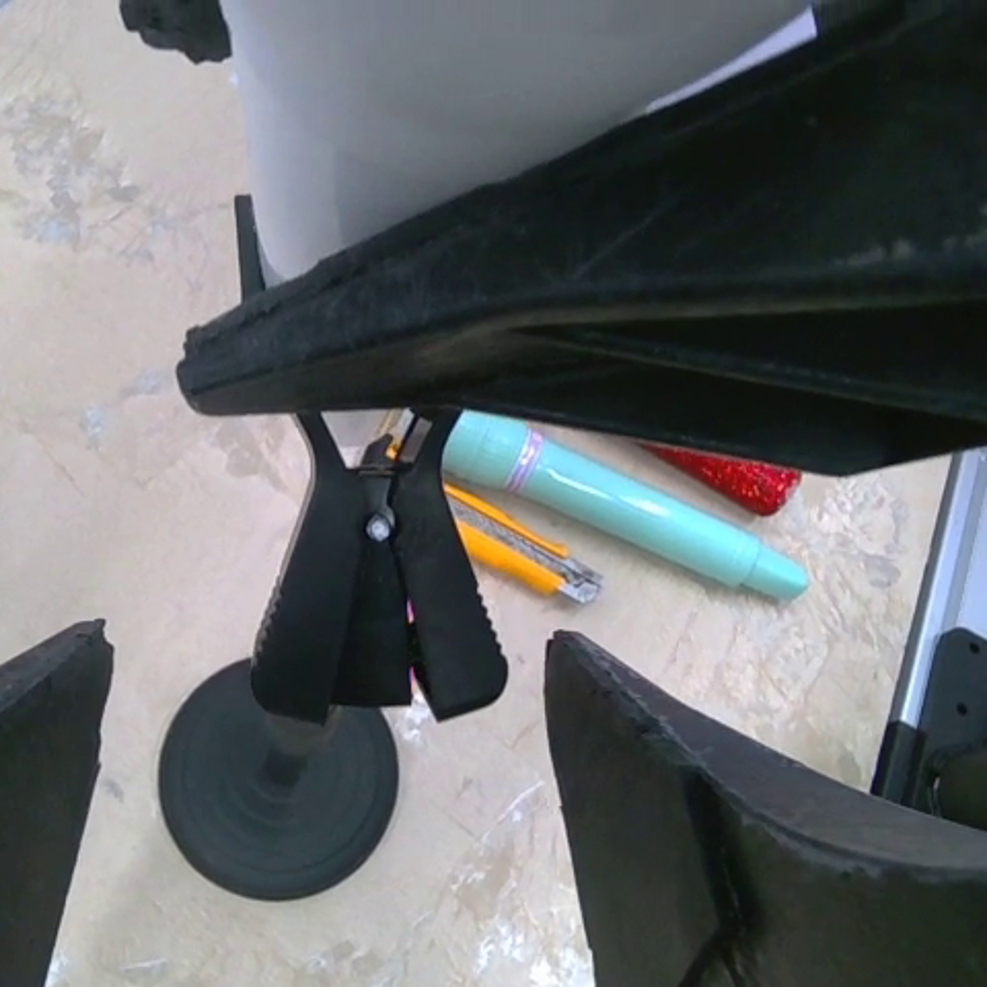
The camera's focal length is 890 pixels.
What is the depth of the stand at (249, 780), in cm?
40.3
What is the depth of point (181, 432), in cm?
48.2
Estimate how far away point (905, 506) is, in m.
0.544
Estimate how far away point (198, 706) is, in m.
0.409
